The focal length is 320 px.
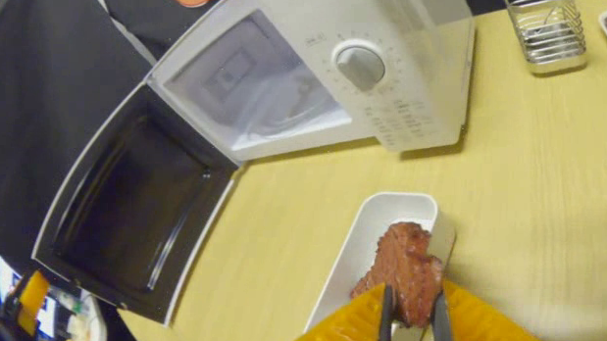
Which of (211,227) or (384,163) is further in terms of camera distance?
(211,227)

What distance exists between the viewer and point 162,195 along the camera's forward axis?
1.514ft

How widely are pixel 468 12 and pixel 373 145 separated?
27.6 cm

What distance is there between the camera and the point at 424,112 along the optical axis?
26.3 cm

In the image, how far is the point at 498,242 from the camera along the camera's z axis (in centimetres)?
20.7

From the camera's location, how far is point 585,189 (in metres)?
0.174

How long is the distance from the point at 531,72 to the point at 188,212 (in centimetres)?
54.7

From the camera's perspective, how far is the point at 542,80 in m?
0.269

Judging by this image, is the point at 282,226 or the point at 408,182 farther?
the point at 282,226

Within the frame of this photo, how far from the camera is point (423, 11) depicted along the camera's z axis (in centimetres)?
23.7

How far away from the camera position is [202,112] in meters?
0.511

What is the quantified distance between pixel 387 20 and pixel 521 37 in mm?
231

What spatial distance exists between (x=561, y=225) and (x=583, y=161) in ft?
0.243

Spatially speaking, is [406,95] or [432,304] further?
[406,95]

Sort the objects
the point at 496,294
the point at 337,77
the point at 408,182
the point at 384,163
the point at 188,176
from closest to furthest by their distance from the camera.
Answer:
the point at 496,294 < the point at 337,77 < the point at 408,182 < the point at 384,163 < the point at 188,176

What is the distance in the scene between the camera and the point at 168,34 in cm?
94.5

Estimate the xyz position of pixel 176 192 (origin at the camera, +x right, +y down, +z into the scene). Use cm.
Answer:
(-21.0, 4.0, 47.9)

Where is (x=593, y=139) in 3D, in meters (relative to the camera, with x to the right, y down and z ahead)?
(0.253, -0.032, 0.188)

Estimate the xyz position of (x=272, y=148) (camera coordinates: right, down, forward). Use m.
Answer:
(-0.051, -0.039, 0.499)

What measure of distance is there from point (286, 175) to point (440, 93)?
0.283 metres

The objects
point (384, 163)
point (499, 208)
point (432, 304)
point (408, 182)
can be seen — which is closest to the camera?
point (432, 304)

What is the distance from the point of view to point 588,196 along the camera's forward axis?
0.554 ft

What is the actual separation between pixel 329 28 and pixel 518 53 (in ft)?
0.947
